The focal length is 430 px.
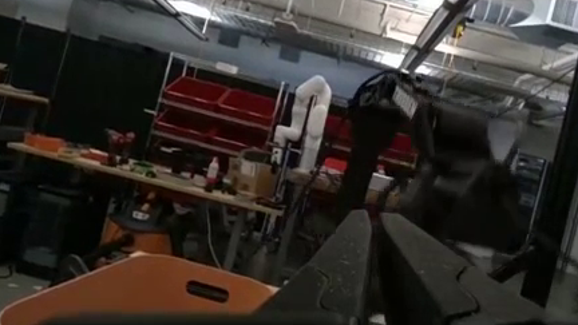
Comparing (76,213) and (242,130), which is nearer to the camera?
(76,213)

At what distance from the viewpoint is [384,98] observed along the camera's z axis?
0.640 meters

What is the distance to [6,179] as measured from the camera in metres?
3.010

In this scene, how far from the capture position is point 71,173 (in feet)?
10.632

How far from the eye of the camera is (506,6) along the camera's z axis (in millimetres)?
2965

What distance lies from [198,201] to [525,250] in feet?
8.913

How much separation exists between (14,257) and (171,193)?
1054 mm

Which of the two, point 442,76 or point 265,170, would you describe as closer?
point 265,170

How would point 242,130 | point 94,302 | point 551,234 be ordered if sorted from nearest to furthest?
point 94,302, point 551,234, point 242,130

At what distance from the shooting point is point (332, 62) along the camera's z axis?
498.0cm

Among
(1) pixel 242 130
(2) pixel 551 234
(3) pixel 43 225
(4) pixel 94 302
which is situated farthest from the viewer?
(1) pixel 242 130

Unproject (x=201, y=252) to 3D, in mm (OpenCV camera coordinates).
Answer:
(-630, 655, 3267)

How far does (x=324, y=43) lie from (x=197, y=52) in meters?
1.458

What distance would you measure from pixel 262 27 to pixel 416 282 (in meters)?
5.049

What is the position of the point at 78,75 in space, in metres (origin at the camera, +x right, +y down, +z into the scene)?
(-2.002, -0.836, 4.376)

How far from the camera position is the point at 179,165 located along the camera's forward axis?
3528 millimetres

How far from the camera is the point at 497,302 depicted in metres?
0.058

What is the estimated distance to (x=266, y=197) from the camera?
302.0 centimetres

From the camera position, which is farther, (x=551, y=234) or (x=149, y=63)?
(x=149, y=63)

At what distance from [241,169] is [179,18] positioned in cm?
272.8

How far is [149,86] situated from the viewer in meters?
4.386

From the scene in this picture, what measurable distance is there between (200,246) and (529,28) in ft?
9.548

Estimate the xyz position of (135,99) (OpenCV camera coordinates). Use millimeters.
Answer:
(-1462, -609, 4359)
